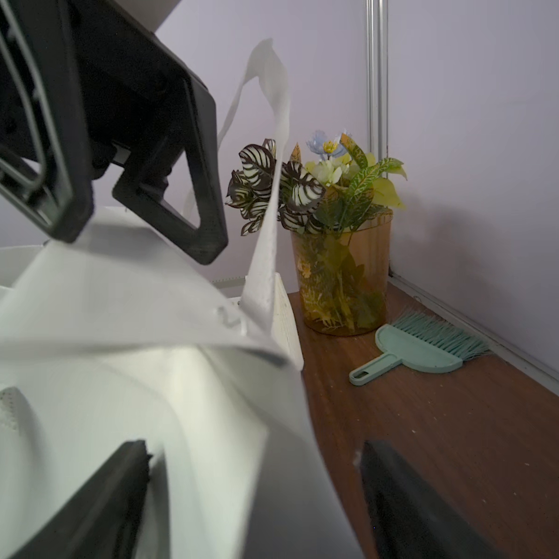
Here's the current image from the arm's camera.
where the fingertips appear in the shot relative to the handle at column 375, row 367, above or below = below
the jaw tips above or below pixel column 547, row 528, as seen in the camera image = above
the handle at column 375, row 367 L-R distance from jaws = 18.4 cm to the right
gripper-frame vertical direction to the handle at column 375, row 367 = down
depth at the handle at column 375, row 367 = 43.5 cm
